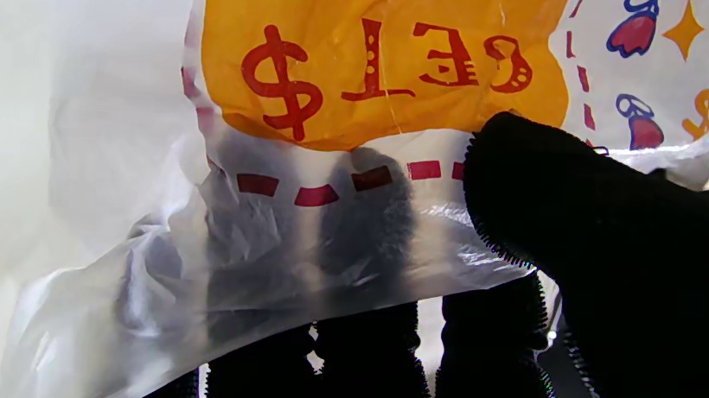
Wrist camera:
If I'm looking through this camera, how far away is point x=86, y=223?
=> approximately 15.1 in
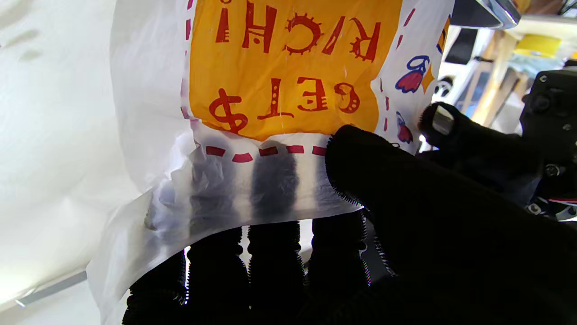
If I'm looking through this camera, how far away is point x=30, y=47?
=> approximately 10.4 in
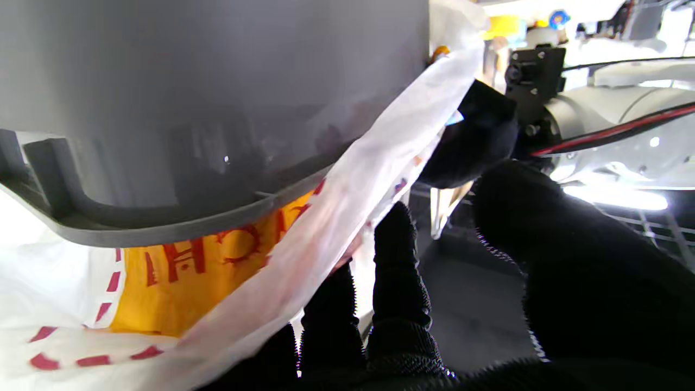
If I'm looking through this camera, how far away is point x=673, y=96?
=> approximately 9.1 in
